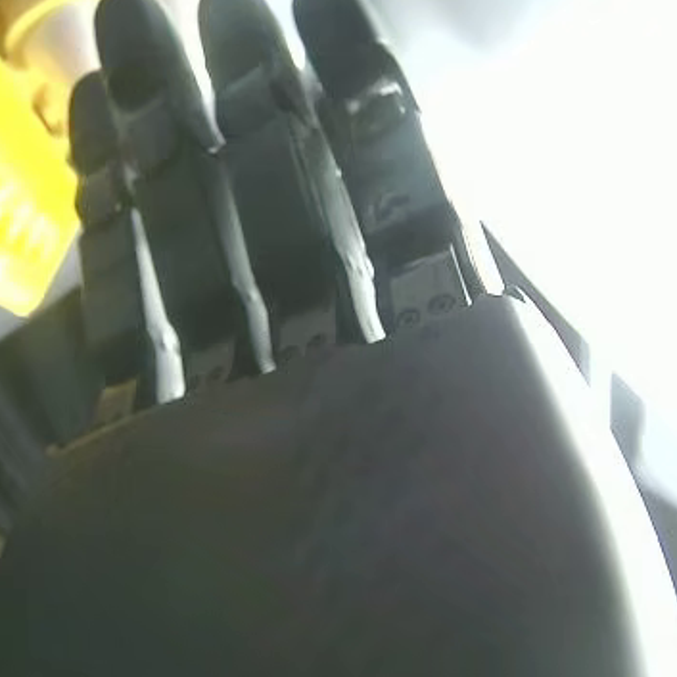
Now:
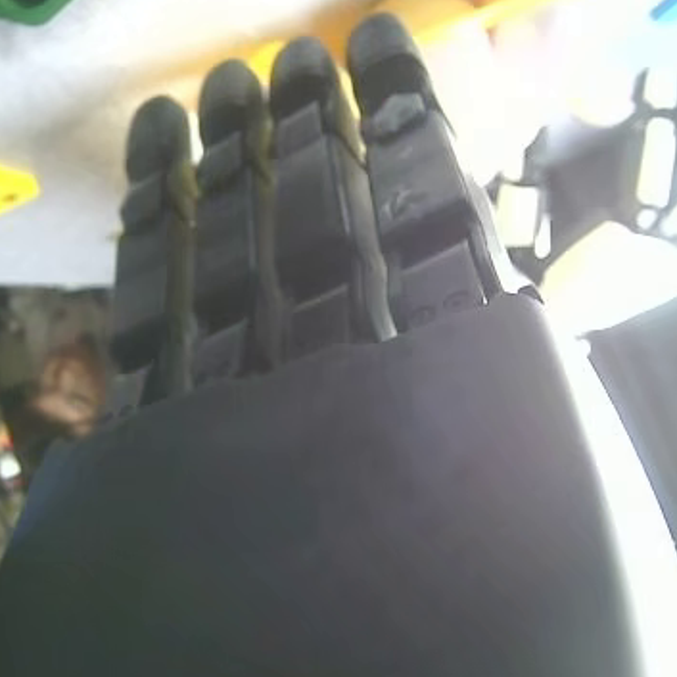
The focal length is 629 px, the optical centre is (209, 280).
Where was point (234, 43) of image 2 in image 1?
out of view
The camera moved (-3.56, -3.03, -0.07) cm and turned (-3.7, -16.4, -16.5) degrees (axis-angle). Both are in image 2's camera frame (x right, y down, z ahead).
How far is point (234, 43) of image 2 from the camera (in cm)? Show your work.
Match in image 1: out of view, so can't triangulate
Depth by eye ≈ 22.8 cm
